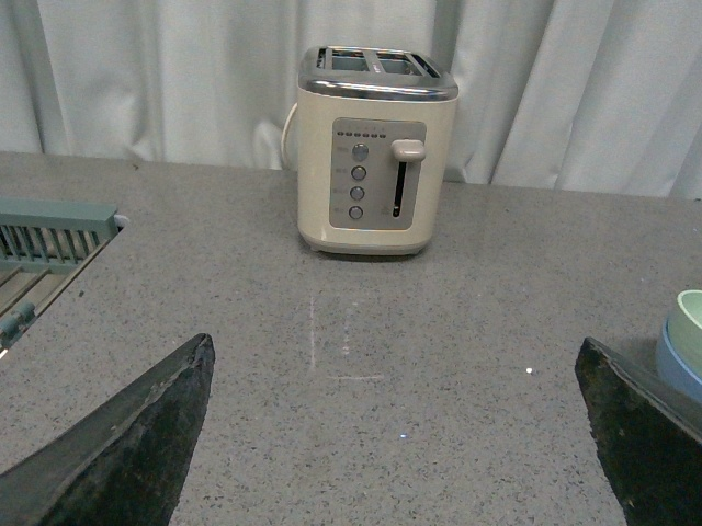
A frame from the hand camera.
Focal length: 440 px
1. Please state where the toaster is relative to the camera as three numbers (x, y, z) in centimetres, using axes x right, y down, z forward.
(2.3, -14.3, 39.1)
